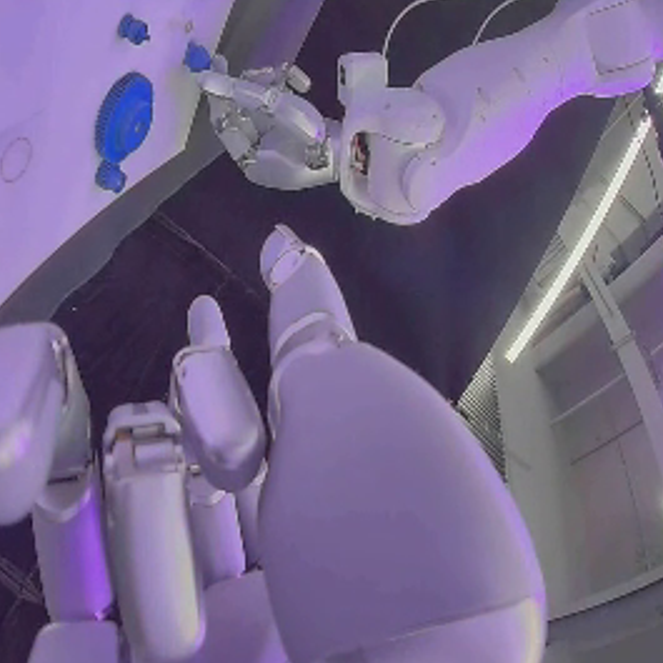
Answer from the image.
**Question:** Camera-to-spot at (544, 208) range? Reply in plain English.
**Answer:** Depth: 1138 mm.

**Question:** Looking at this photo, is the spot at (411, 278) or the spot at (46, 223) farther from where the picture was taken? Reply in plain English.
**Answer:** The spot at (411, 278), I'd say.

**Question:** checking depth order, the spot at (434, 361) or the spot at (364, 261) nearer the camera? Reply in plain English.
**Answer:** That would be the spot at (364, 261).

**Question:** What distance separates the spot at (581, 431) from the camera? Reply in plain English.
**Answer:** Around 2236 mm.

